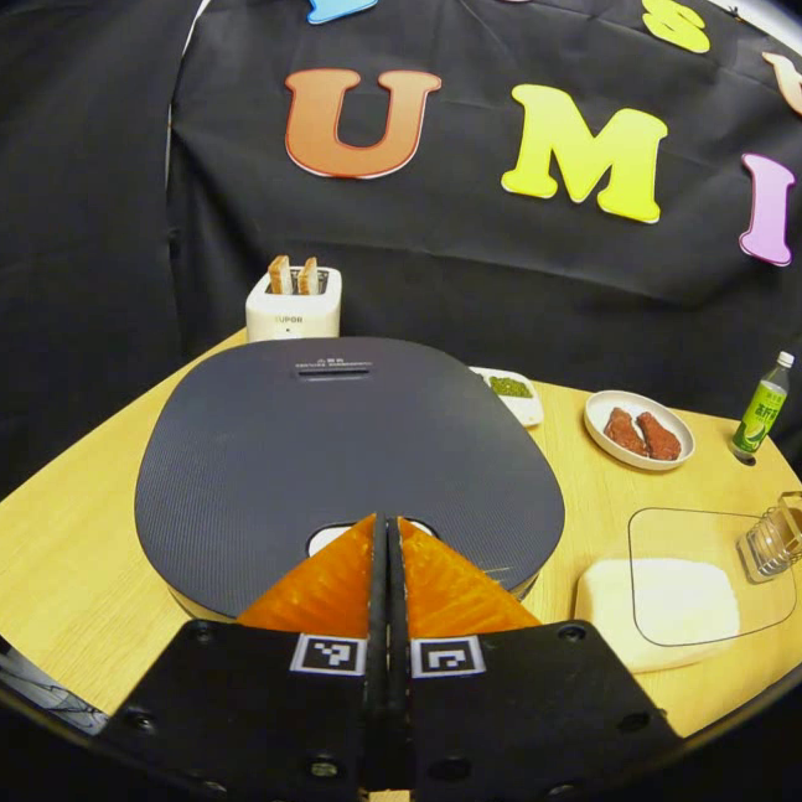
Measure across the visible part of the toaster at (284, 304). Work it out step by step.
Actual span ≈ 11.9 cm
Edge pixels: (246, 307), (340, 301)
Span in the image = √((340 − 246)² + (307 − 301)²) = 94 px
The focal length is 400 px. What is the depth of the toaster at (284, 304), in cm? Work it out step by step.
Distance = focal length × actual span ÷ span in the image = 400 × 11.9 ÷ 94 = 50.6 cm
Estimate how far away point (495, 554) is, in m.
0.154
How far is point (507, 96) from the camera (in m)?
0.543
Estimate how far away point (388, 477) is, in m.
0.188
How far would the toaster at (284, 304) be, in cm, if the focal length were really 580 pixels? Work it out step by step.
Distance = focal length × actual span ÷ span in the image = 580 × 11.9 ÷ 94 = 73.4 cm
